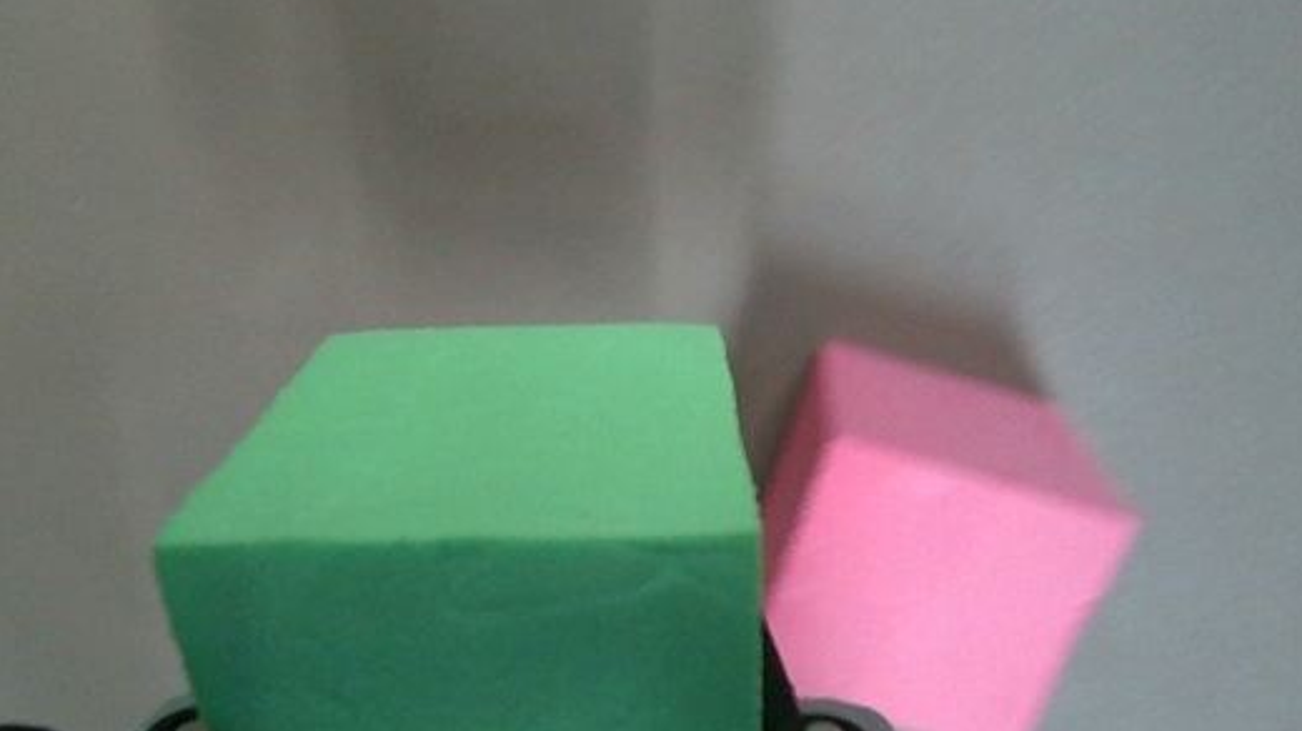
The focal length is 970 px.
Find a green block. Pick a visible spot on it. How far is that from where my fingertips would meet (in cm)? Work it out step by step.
Where the fingertips would meet: pixel (542, 673), depth ≈ 16.4 cm
Green block: pixel (464, 584), depth ≈ 9.2 cm
Forward = object depth - fingertip depth = 9.2 - 16.4 = -7.2 cm
Right of the fingertips ≈ -0.3 cm
Down from the fingertips ≈ -3.6 cm
Distance = √(forward² + right² + down²) = √((-7.2)² + (-0.3)² + (-3.6)²) = 8.1 cm
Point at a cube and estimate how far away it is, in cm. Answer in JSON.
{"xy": [950, 534], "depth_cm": 18.9}
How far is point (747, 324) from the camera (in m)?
0.24
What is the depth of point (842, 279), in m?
0.23
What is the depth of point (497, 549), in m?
0.09
